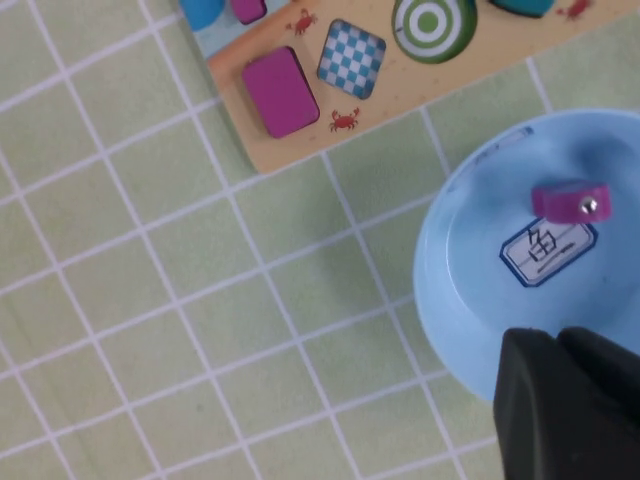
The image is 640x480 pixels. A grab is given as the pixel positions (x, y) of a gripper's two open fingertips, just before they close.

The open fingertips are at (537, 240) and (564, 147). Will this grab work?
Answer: Yes

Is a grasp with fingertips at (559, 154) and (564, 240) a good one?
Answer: Yes

